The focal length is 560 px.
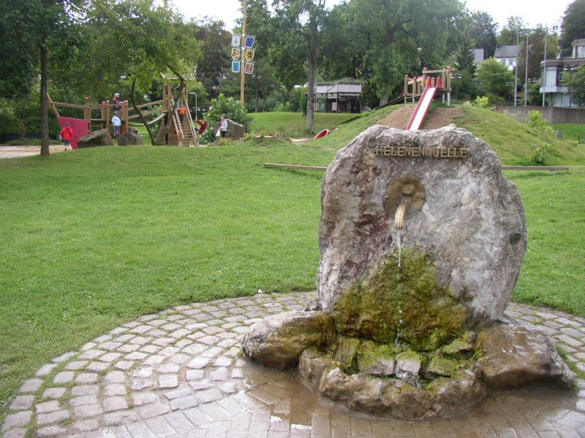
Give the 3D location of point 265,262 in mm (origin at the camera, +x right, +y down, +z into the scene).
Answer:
(-447, 729, 9438)

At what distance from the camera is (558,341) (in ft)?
21.1

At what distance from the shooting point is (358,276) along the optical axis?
5.60m

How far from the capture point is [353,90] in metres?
51.6

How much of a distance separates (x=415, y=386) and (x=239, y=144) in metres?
19.2

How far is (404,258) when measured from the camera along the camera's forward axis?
5.46m

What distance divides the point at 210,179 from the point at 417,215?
40.1ft

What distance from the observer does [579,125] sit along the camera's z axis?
5103 centimetres

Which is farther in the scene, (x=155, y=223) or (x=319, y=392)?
(x=155, y=223)

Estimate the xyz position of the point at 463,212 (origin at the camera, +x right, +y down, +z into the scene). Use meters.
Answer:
(1.63, -0.07, 5.37)

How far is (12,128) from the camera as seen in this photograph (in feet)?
118

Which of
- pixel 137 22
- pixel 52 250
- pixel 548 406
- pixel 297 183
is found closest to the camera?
pixel 548 406

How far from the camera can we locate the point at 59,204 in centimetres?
1345

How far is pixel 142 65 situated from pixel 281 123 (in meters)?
25.4

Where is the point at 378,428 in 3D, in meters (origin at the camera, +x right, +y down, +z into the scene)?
(0.71, 1.73, 4.66)

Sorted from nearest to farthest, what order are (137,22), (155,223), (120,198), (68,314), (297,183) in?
(68,314), (155,223), (120,198), (297,183), (137,22)

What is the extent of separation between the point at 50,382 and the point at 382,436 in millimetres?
3100

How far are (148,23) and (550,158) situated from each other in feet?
53.4

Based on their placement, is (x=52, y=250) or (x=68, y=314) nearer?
(x=68, y=314)

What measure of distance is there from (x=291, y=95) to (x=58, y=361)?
55.0 metres

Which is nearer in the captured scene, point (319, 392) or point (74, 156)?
point (319, 392)

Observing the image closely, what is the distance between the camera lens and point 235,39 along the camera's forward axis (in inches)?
1172

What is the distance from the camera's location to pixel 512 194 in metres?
5.50
